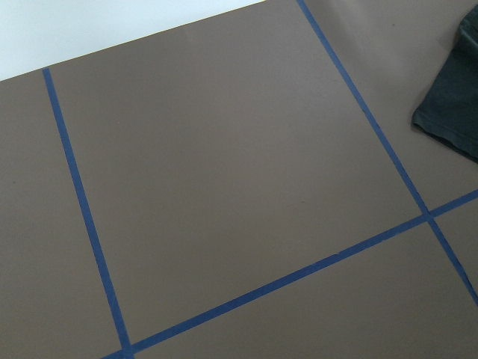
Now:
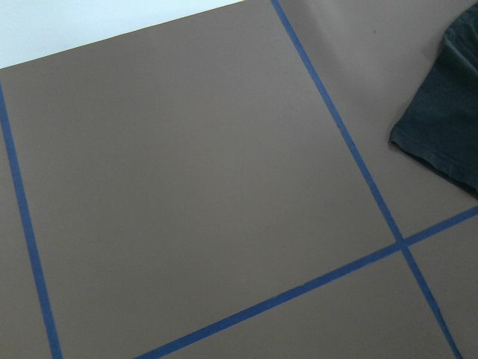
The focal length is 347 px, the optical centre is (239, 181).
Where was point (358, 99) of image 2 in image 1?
[381, 86]
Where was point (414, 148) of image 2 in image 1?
[436, 129]
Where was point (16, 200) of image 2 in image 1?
[73, 181]
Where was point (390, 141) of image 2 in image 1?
[413, 123]
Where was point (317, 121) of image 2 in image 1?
[343, 106]
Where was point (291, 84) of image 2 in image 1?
[318, 73]
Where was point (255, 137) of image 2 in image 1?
[288, 122]
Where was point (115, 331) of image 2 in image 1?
[168, 297]
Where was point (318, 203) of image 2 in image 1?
[349, 180]
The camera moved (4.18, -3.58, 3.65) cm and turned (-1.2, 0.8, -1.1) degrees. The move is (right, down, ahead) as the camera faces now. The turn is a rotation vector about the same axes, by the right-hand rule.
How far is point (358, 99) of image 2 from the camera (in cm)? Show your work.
Match in image 1: (381, 86)
Lens distortion: small
Corrected for the turn = (381, 86) rotated by (1.2, -0.8, 1.1) degrees = (378, 81)
Disparity in x = 378 − 358 = 20 px
Pixels from centre = 378 − 239 = 139 px
Depth = (focal length × move right − pixels from centre × move ahead) ÷ disparity = (347 × 4.18 − 139 × 3.65) ÷ 20 = (1450.46 − 507.35) ÷ 20 = 943.11 ÷ 20 = 47.2 cm
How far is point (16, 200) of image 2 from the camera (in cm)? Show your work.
Match in image 1: (73, 181)
Lens distortion: small
Corrected for the turn = (73, 181) rotated by (1.2, -0.8, 1.1) degrees = (67, 170)
Disparity in x = 67 − 16 = 51 px
Pixels from centre = 67 − 239 = -172 px
Depth = (focal length × move right − pixels from centre × move ahead) ÷ disparity = (347 × 4.18 − (-172) × 3.65) ÷ 51 = (1450.46 − (-627.8)) ÷ 51 = 2078.26 ÷ 51 = 40.8 cm
